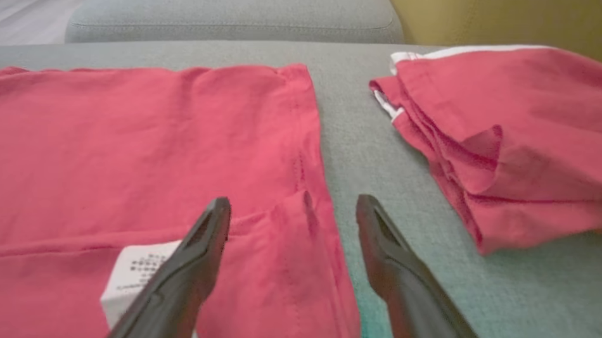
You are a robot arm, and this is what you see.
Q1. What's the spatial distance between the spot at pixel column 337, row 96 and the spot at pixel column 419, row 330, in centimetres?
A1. Estimated: 18.5 centimetres.

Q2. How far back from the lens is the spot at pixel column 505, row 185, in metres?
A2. 0.131 metres, roughly.

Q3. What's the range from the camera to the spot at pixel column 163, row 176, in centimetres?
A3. Estimated at 15.7 centimetres.

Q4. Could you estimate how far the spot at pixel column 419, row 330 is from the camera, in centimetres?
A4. It's 6.3 centimetres away.

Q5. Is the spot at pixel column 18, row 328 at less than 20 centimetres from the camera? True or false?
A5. True.

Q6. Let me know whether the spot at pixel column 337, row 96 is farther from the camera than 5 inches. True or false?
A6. True.

